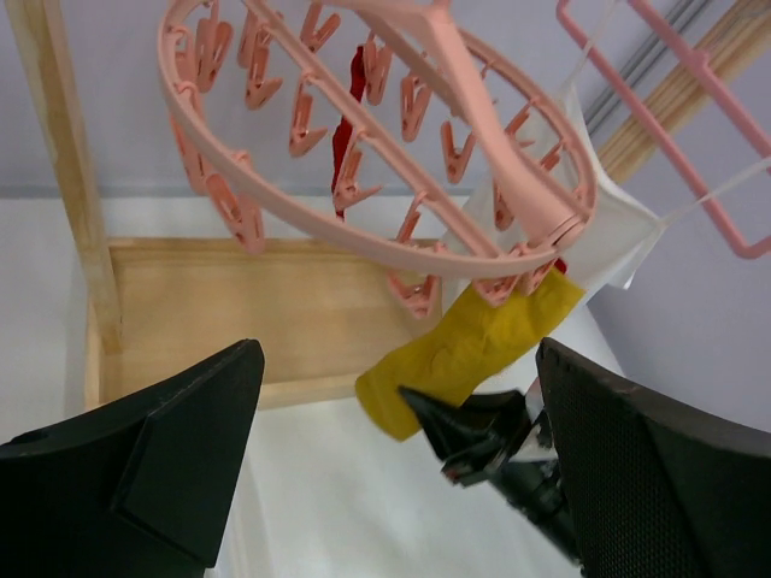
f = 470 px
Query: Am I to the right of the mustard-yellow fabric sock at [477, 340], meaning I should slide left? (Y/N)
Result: N.
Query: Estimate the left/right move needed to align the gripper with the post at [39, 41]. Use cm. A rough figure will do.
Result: Left 19 centimetres.
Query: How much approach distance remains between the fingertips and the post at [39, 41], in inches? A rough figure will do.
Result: 7 inches.
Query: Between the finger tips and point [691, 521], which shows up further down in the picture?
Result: Point [691, 521].
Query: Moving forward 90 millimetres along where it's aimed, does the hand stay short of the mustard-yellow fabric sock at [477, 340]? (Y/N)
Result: Y.
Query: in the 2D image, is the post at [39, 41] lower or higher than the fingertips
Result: Higher.
